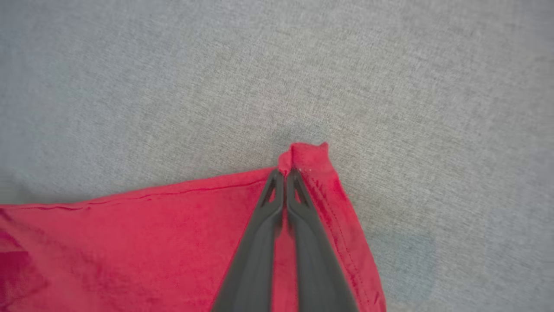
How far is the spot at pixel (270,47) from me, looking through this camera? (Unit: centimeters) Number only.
14.6
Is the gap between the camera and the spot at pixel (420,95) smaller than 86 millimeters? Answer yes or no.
No.
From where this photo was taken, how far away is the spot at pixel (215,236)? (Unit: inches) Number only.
5.5
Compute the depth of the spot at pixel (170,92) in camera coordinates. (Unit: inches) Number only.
6.1
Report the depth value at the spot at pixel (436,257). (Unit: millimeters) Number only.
129
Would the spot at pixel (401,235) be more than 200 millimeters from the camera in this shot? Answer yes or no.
No.
